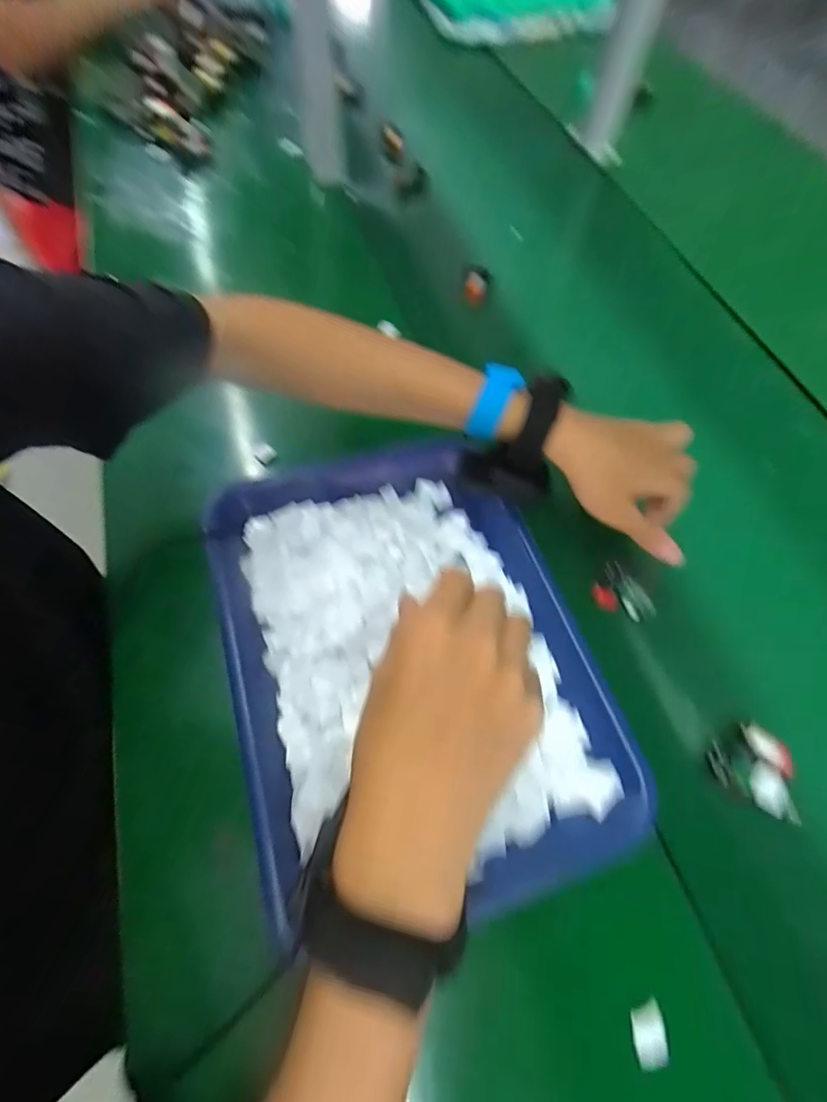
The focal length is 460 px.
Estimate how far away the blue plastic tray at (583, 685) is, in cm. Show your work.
Endpoints: (394, 446), (471, 925)
Real size ≈ 37.3 cm
Size in pixels = √((471 - 394)² + (925 - 446)²) = 485 px
Distance from the camera = focal length · real size / size in pixels = 460 · 37.3 / 485 = 35.4 cm
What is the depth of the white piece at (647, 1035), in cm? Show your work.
Endpoints: (642, 1004), (656, 1071)
Real size ≈ 4.0 cm
Size in pixels = √((656 - 642)² + (1071 - 1004)²) = 68 px
Distance from the camera = focal length · real size / size in pixels = 460 · 4.0 / 68 = 27.1 cm
